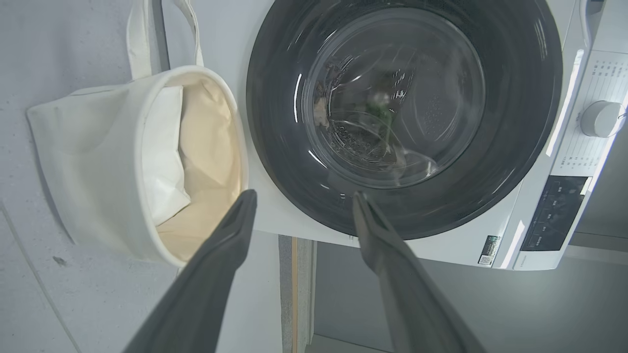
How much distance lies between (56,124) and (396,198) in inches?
19.48

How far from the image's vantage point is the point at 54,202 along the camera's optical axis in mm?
320

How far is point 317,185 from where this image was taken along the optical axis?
1.530ft

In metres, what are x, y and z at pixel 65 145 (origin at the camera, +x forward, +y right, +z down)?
(0.271, -0.289, -0.030)

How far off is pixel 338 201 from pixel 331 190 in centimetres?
2.5

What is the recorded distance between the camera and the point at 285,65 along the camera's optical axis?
0.393m

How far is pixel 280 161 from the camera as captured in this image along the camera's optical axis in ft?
1.459

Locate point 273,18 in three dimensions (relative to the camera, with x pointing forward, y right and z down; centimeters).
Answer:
(36.8, -5.9, -23.6)

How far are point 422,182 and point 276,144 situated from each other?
0.267m

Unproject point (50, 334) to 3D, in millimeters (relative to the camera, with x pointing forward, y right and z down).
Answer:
(372, -439, 275)

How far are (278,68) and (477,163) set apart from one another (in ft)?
1.160

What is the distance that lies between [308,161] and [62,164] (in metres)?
0.346

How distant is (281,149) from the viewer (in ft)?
1.445

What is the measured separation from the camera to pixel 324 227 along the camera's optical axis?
49.4 cm

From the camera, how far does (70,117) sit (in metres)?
0.260

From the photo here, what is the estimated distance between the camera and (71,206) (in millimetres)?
303

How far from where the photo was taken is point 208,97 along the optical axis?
38.8 centimetres

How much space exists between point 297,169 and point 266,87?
0.510 ft
